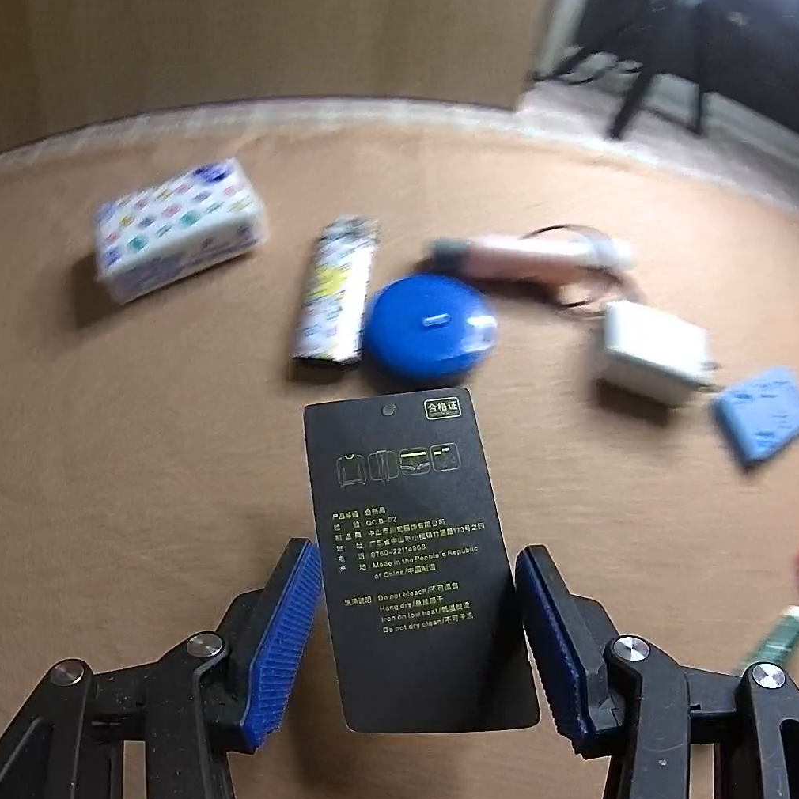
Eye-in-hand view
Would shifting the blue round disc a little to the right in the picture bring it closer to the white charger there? yes
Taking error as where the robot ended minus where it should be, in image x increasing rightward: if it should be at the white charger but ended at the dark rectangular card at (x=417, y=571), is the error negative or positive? negative
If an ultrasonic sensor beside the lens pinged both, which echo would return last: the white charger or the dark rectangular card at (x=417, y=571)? the white charger
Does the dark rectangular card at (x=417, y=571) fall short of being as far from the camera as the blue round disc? yes
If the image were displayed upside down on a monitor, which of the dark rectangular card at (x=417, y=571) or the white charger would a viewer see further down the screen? the white charger
